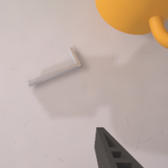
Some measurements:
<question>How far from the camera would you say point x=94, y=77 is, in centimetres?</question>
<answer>20.1 cm</answer>
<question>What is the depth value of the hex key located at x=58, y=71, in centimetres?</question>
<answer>19.2 cm</answer>
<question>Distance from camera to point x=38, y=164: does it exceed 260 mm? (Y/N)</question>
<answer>N</answer>
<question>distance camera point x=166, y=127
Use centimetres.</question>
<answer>20.0 cm</answer>
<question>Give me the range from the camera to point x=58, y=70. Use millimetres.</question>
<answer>192 mm</answer>
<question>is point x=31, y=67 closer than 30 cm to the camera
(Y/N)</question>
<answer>Y</answer>
